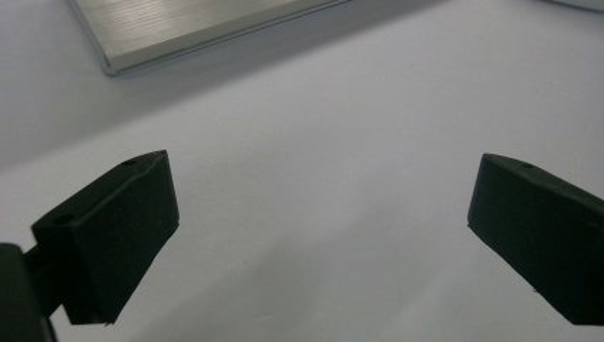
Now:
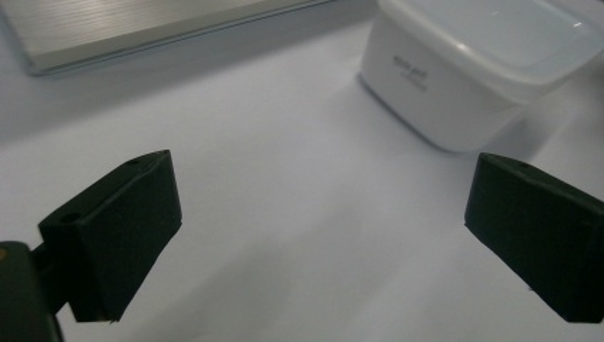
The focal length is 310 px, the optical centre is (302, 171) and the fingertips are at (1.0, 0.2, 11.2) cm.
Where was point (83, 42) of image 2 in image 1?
[150, 43]
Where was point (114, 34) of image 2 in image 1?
[177, 35]
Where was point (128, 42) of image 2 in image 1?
[189, 41]
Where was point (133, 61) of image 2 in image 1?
[192, 60]
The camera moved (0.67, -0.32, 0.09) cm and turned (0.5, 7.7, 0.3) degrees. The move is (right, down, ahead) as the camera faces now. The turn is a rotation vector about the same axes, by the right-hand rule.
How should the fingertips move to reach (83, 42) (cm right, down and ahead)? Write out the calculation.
Match in image 1: (150, 43)
Lens distortion: small, but the point shifts too little to triangulate reliably
Estimated depth ≈ 18.6 cm
Right of the camera ≈ -13.3 cm
Down from the camera ≈ -7.8 cm
Offset = (right, down, depth) - fingertips = (-13.3, -7.8, 18.6) - (1.0, 0.2, 11.2) = (-14.3, -8.0, 7.4) cm
Is that point where the fingertips would close? no
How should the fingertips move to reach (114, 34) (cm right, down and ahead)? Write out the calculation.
Match in image 1: (177, 35)
Lens distortion: small
With the camera's turn undone = (177, 35) rotated by (-0.5, -7.7, -0.3) degrees = (125, 30)
Shift in x = 125 - 114 = 11 px
Pixels from centre = 125 - 302 = -177 px
Depth = (focal length · move right - pixels from centre · move ahead) / shift = (310 · 0.67 - (-177) · 0.09) / 11 = (207.7 - (-15.93)) / 11 = 223.63 / 11 = 20.3 cm
Right of the camera ≈ -12.4 cm
Down from the camera ≈ -9.1 cm
Offset = (right, down, depth) - fingertips = (-12.4, -9.1, 20.3) - (1.0, 0.2, 11.2) = (-13.4, -9.3, 9.1) cm
Is that point where the fingertips would close? no
